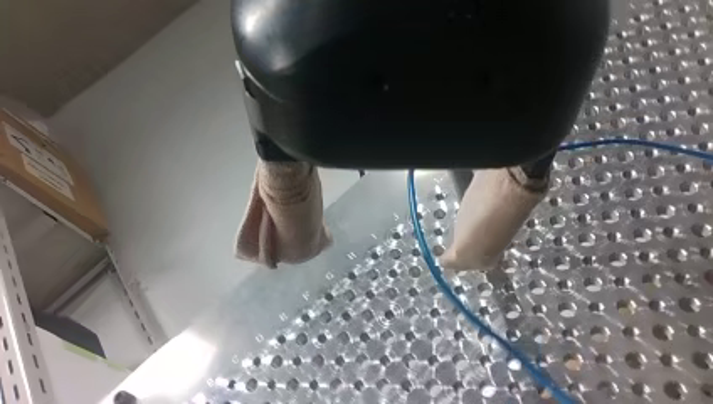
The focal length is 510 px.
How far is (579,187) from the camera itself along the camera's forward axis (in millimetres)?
312

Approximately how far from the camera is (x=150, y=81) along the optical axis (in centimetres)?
201.1

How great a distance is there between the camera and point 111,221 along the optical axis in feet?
5.199

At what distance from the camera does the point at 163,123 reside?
1.796 metres

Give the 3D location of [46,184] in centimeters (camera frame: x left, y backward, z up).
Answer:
(84.0, -136.2, 8.9)

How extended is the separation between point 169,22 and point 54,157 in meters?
0.955

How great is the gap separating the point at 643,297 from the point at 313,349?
0.185 m

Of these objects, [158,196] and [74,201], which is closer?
[74,201]

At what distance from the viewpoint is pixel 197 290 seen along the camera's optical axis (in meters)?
1.318

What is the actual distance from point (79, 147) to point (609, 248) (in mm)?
2034

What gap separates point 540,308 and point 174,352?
24.0 cm

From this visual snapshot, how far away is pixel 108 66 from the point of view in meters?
2.222

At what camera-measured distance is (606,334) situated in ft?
0.856

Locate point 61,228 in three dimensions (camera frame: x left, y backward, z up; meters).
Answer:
(0.807, -1.376, -0.027)

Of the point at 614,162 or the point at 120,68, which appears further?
the point at 120,68

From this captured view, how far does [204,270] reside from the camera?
4.423 ft

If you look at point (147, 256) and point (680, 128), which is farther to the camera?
point (147, 256)
